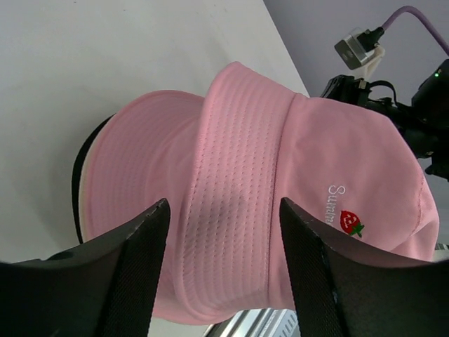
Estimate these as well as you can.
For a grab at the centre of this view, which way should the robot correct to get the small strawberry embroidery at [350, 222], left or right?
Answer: right
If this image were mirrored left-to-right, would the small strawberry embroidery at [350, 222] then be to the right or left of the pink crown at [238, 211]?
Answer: left
